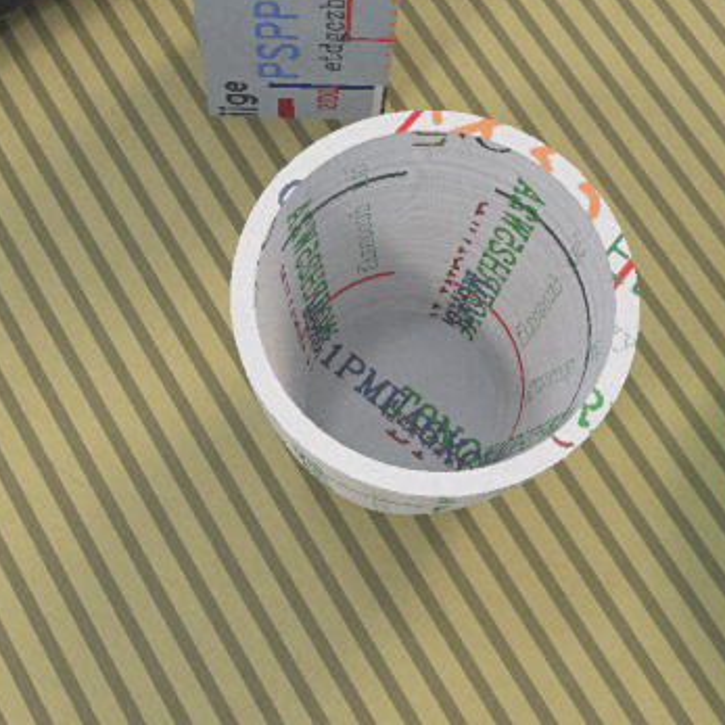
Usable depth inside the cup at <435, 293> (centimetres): 9 centimeters
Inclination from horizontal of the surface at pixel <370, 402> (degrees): 0 deg
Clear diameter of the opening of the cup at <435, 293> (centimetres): 8 centimeters
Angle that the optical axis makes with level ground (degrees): 73 deg
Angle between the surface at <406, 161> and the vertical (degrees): 4 deg
